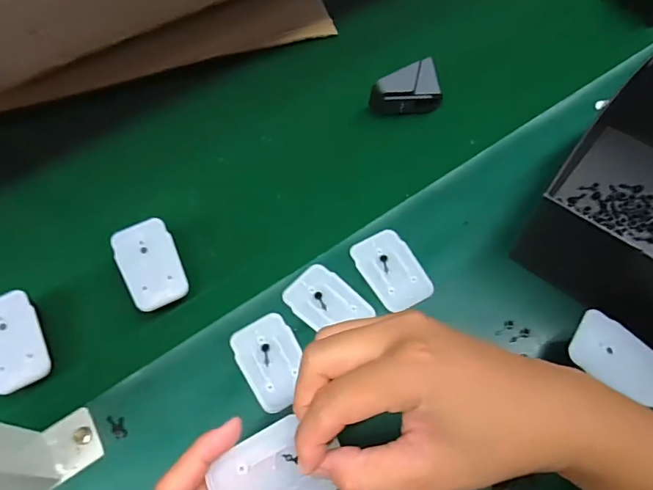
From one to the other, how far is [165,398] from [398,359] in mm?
212

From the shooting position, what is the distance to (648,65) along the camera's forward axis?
383mm

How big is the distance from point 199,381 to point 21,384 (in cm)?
12.5

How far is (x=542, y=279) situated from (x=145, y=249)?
0.313 m

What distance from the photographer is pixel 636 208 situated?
39.3 centimetres

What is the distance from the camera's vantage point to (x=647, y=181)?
15.94 inches

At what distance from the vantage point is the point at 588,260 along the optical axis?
0.351 m

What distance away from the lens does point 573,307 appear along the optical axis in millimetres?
351

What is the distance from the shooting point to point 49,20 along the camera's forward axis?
1.773ft

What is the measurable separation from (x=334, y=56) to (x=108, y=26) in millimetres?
284

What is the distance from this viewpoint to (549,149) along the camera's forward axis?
38.8cm

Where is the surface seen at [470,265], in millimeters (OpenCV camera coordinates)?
(116, 16, 379)

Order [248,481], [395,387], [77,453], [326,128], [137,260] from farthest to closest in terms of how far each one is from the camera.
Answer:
[326,128], [137,260], [77,453], [248,481], [395,387]

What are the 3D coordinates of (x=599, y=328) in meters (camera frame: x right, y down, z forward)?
(0.178, 0.055, 0.307)

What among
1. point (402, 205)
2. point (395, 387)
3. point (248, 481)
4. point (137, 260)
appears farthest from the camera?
point (402, 205)

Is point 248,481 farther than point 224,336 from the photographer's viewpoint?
No

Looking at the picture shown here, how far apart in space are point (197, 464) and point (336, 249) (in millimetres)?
206

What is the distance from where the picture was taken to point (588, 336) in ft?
0.999

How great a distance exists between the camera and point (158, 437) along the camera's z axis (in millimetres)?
330

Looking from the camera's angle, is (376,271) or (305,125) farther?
(305,125)

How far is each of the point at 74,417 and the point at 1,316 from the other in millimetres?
93

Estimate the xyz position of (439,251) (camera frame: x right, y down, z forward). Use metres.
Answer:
(0.093, 0.006, 0.389)

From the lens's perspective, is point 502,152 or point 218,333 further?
point 502,152
